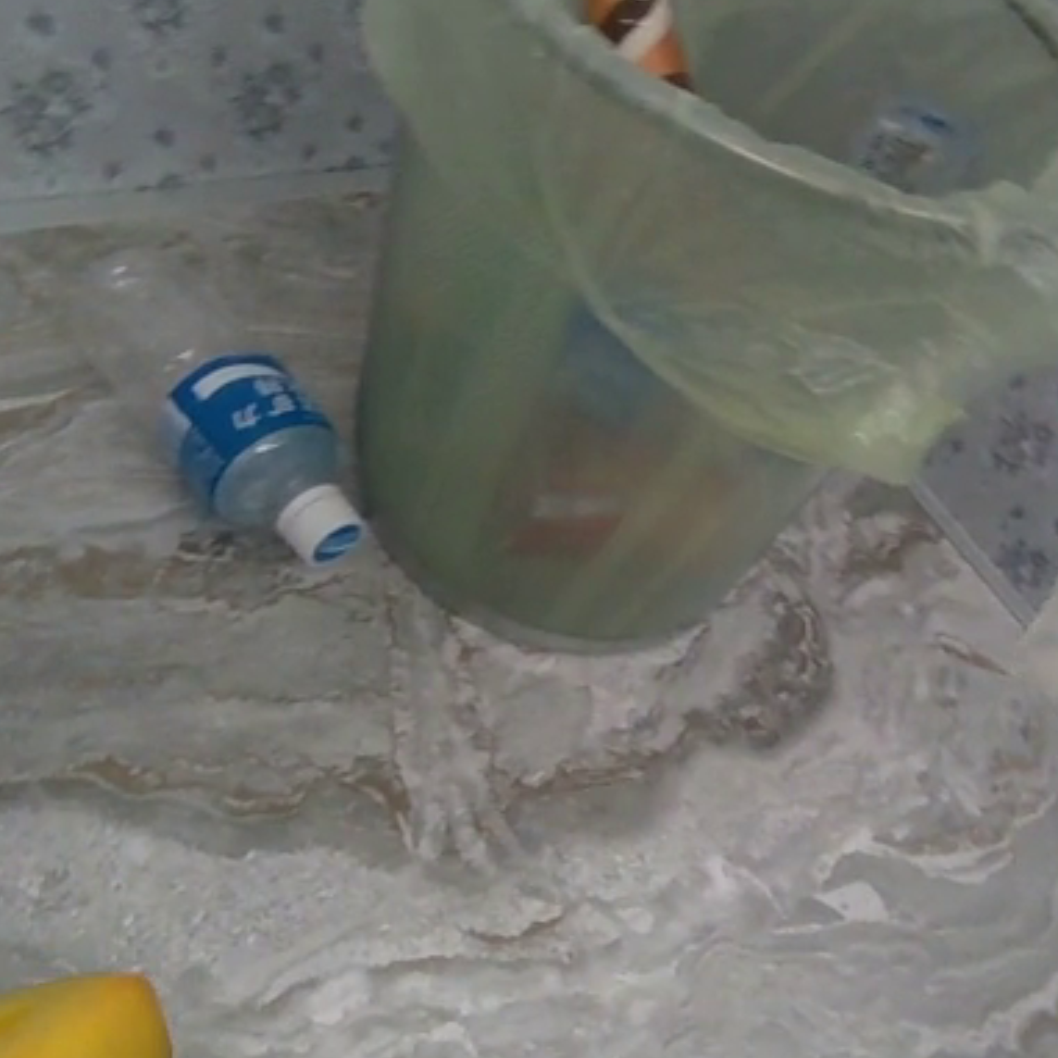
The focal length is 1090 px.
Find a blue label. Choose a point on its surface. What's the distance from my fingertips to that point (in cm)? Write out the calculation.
Where the fingertips would meet: pixel (706, 1033), depth ≈ 9.3 cm
Blue label: pixel (242, 398), depth ≈ 45.6 cm
Ahead = object depth − fingertip depth = 45.6 − 9.3 = 36.3 cm
Right of the fingertips ≈ -19.0 cm
Down from the fingertips ≈ -13.0 cm
Straight-line distance = √(ahead² + right² + down²) = √(36.3² + (-19.0)² + (-13.0)²) = 43.0 cm
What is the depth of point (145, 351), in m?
0.47
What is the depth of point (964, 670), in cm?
62.5
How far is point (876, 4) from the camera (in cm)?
46.9
